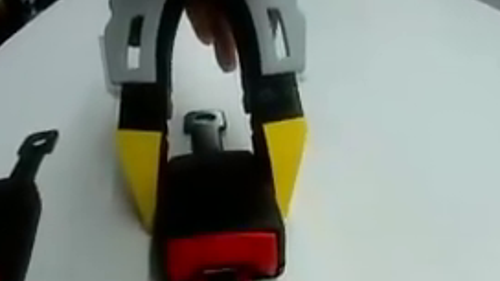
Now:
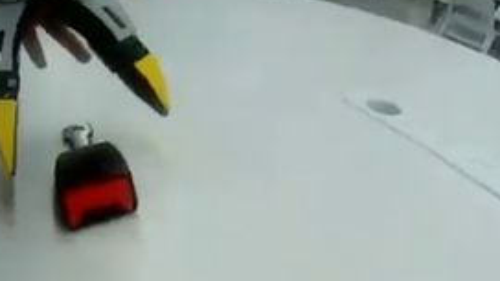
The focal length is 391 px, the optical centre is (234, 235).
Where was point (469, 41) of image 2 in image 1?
out of view
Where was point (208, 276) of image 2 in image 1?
out of view
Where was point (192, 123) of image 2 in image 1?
[357, 137]
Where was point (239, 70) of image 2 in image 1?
[413, 72]
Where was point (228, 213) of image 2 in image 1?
out of view
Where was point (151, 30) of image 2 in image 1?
[305, 2]
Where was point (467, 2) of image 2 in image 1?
out of view
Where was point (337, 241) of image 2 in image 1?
out of view
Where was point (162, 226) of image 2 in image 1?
out of view
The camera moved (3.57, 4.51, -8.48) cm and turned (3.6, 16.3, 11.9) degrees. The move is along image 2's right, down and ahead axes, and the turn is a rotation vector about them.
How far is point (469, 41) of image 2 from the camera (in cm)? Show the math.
Match in image 1: out of view, so can't triangulate
Estimated depth ≈ 214.3 cm
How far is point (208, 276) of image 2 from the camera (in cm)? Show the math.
Match in image 1: out of view, so can't triangulate
Estimated depth ≈ 20.9 cm
